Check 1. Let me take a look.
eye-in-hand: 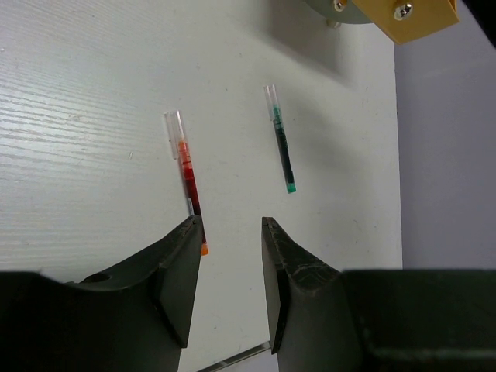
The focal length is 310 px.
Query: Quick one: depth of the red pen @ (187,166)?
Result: 29.0 centimeters
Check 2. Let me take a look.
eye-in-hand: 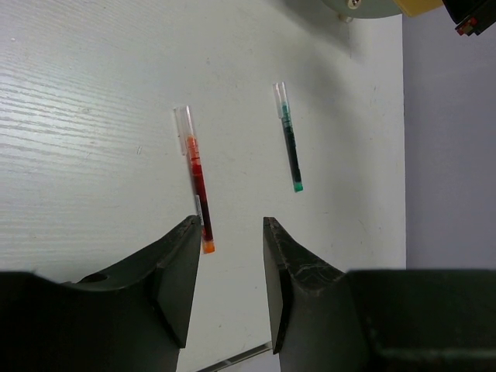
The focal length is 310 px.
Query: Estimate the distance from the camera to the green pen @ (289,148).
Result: 39.4 centimeters
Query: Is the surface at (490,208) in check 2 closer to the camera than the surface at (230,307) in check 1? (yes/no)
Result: No
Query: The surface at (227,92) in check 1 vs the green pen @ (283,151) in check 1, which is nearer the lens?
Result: The surface at (227,92) in check 1
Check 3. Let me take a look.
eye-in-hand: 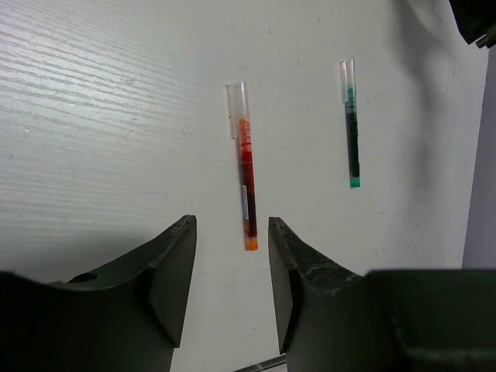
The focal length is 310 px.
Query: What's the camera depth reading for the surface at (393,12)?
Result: 38.1 centimeters
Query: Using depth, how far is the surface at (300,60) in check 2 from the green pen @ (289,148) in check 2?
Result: 13.1 centimeters
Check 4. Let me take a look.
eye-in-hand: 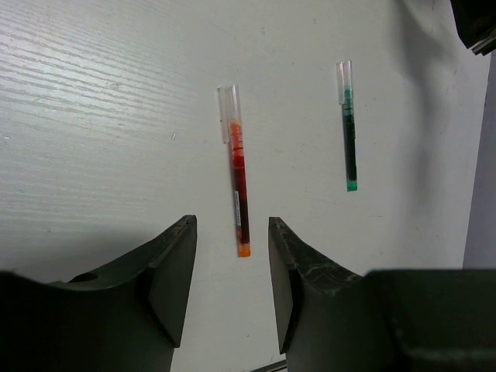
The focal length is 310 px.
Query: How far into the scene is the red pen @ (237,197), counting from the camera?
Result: 25.0 centimeters
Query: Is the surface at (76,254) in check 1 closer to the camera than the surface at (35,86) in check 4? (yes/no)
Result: No
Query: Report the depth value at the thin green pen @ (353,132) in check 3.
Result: 34.0 centimeters
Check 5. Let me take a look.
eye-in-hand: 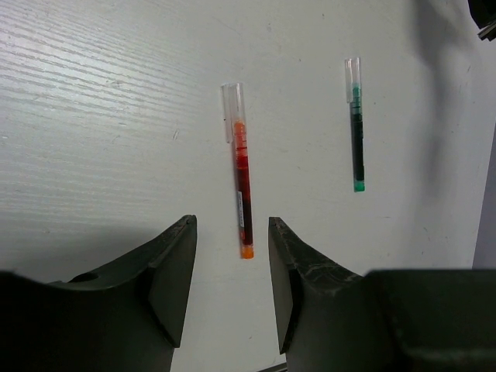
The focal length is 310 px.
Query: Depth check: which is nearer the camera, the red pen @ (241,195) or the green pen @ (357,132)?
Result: The red pen
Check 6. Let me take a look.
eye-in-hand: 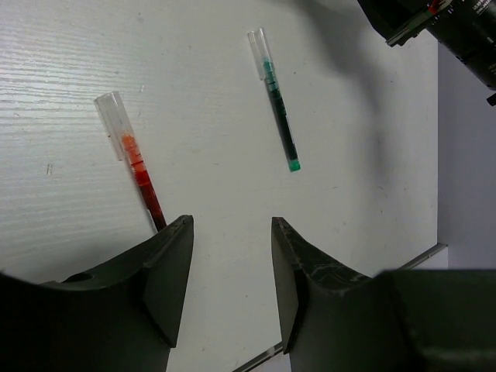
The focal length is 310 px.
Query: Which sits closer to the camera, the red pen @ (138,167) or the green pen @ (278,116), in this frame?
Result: The red pen
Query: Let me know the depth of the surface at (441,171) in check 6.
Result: 61.1 centimeters
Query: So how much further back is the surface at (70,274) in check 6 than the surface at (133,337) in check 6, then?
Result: 12.3 centimeters
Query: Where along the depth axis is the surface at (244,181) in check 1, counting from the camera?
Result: 35.1 centimeters
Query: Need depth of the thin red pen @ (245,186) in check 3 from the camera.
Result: 25.5 centimeters
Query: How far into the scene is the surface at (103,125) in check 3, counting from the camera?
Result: 19.0 centimeters
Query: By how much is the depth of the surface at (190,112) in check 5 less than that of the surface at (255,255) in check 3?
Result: 5.8 centimeters
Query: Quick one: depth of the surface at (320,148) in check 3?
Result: 31.7 centimeters
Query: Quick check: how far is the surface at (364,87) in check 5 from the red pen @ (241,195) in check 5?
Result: 19.8 centimeters
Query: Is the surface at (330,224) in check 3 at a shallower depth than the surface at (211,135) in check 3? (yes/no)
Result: No
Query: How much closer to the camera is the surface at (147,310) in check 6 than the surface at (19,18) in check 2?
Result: 11.7 centimeters
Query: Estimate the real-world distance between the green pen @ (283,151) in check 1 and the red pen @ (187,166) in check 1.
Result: 15.3 centimeters
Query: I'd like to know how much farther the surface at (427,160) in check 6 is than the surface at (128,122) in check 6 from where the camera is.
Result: 35.0 centimeters
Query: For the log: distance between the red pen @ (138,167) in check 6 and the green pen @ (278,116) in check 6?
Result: 15.4 centimeters
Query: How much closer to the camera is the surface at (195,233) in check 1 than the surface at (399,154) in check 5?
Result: 25.9 centimeters
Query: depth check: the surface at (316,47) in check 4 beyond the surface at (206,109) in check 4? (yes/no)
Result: Yes
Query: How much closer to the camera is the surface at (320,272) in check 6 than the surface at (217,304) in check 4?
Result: 17.5 centimeters
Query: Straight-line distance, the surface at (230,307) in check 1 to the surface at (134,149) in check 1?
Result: 19.4 centimeters
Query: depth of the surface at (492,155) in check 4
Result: 61.1 centimeters
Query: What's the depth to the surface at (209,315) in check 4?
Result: 25.1 centimeters
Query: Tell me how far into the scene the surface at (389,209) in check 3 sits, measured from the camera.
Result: 41.5 centimeters
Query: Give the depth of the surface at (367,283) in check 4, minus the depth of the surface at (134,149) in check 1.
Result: -22.4 centimeters
